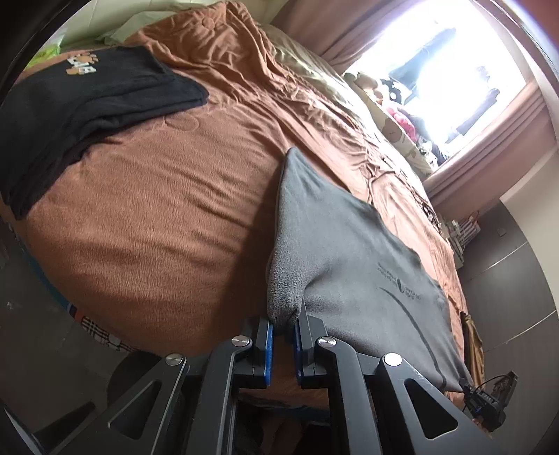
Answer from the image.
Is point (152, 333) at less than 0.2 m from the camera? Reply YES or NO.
YES
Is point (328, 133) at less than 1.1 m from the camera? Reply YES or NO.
YES
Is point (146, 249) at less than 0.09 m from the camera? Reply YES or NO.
NO
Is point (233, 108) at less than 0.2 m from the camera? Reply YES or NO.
NO
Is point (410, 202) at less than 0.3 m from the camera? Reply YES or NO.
NO
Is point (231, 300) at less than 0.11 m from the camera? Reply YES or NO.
NO
